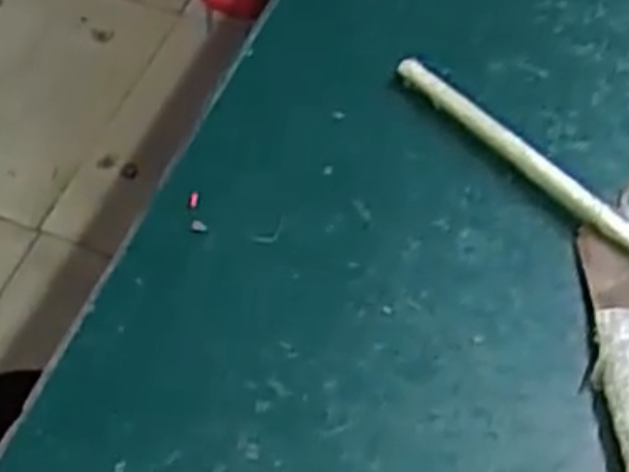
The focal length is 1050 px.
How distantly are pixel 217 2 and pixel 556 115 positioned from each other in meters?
1.01

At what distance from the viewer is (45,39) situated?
51.85 inches

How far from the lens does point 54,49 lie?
1309 millimetres

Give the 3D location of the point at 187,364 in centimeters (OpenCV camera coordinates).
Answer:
(-3.6, 3.6, 29.2)

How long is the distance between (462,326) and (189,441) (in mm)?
85

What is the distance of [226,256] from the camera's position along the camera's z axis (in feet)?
1.04

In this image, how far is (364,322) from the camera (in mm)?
307

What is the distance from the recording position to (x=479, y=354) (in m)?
0.31

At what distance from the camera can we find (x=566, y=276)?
12.76 inches

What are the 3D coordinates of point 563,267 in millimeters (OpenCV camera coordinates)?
(70, 10, 325)

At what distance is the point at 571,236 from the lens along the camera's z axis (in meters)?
0.33

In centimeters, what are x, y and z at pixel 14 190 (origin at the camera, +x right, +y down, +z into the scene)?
(-34.8, -5.4, 118.9)

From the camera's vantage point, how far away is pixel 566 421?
296 mm

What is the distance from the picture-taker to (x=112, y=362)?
293 millimetres
